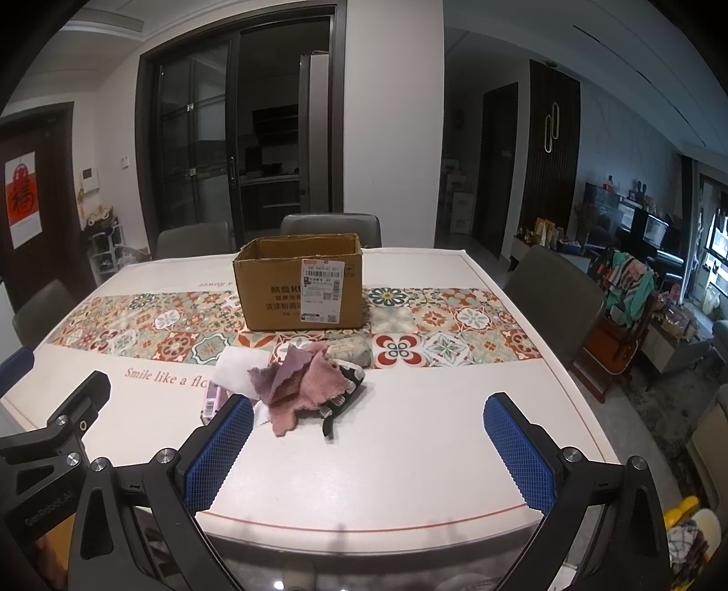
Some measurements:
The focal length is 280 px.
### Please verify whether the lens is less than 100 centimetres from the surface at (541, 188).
No.

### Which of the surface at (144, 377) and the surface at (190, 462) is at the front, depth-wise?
The surface at (190, 462).

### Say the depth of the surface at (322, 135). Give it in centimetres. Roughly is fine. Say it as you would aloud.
One hundred forty-nine centimetres.

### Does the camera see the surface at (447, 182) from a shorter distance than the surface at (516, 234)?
No.

